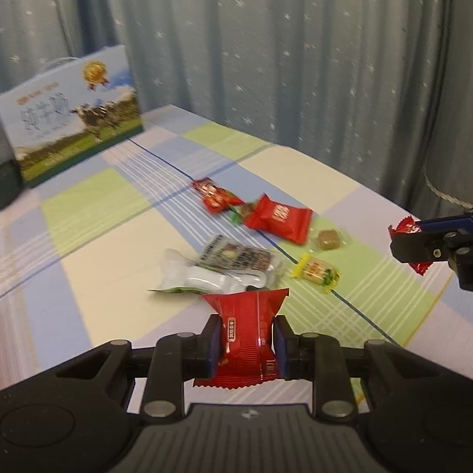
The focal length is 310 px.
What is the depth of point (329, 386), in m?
0.069
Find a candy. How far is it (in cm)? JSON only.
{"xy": [309, 268], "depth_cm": 29.5}
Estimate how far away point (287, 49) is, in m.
0.801
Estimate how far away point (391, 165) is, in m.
1.139
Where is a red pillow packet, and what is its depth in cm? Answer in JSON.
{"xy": [246, 362], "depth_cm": 13.3}
